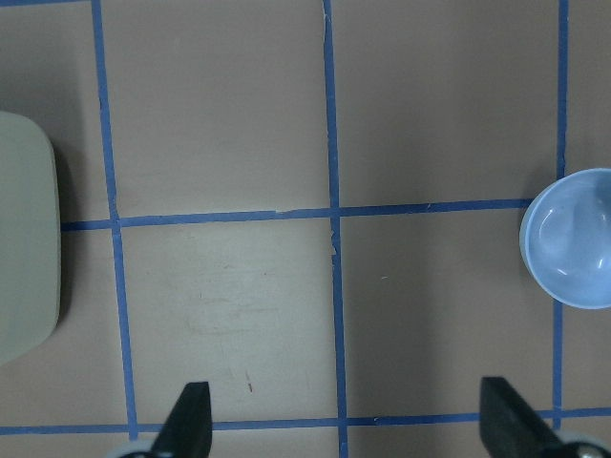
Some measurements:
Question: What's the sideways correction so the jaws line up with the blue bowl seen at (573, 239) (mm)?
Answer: right: 268 millimetres

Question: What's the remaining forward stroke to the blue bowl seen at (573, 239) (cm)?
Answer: about 31.8 centimetres

